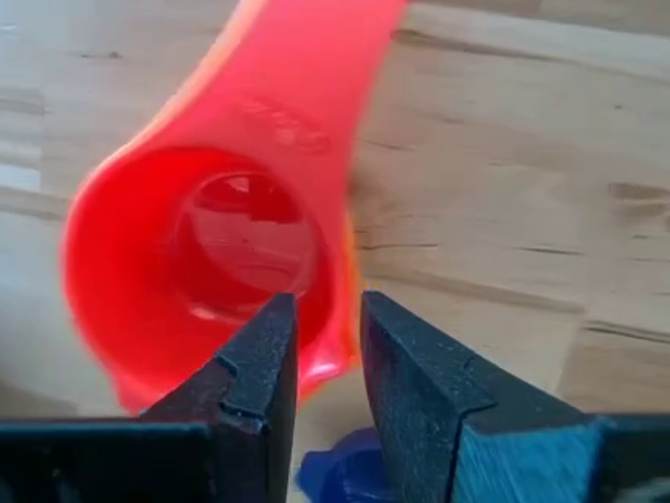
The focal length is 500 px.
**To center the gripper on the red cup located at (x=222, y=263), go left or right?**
Left.

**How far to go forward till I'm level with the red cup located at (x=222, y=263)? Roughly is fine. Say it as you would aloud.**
Seven centimetres.

